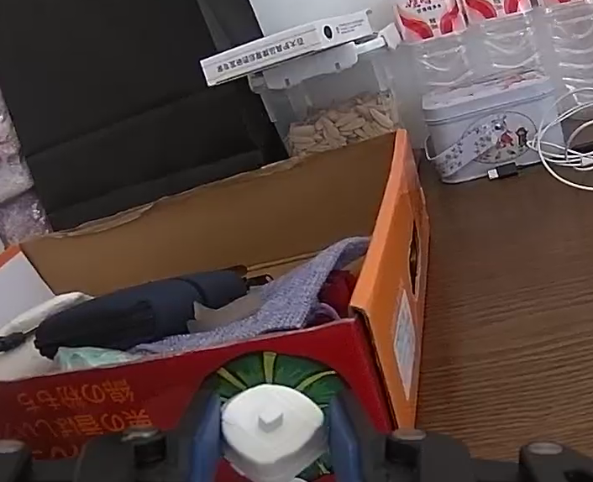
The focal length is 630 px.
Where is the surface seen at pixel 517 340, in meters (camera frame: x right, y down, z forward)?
(0.100, 0.044, 0.267)

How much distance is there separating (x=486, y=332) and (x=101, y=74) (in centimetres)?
43.1

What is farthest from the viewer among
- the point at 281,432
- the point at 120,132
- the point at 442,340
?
the point at 120,132

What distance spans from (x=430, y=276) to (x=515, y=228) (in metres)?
0.07

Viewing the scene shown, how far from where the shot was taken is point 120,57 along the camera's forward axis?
538 mm

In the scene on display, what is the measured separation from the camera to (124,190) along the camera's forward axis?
1.945 feet

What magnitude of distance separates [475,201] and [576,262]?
0.430 ft

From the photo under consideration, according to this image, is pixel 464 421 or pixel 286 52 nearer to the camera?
pixel 464 421

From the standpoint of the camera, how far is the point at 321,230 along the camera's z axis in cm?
42.8

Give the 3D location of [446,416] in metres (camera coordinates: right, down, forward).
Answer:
(0.060, 0.070, 0.238)

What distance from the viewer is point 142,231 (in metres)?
0.46

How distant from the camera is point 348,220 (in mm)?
421

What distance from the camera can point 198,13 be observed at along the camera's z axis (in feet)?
1.61

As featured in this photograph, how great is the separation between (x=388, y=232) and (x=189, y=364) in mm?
92

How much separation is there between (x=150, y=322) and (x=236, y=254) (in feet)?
0.56

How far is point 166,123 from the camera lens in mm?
551

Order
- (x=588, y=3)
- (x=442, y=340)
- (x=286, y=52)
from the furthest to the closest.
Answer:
(x=588, y=3)
(x=286, y=52)
(x=442, y=340)

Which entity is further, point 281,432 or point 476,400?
point 476,400

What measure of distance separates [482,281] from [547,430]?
127mm

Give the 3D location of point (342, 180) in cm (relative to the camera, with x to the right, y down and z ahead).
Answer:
(3.0, -4.0, 41.0)

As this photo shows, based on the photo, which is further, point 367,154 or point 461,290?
point 367,154

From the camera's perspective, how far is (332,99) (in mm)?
511

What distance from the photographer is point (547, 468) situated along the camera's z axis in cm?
8.1
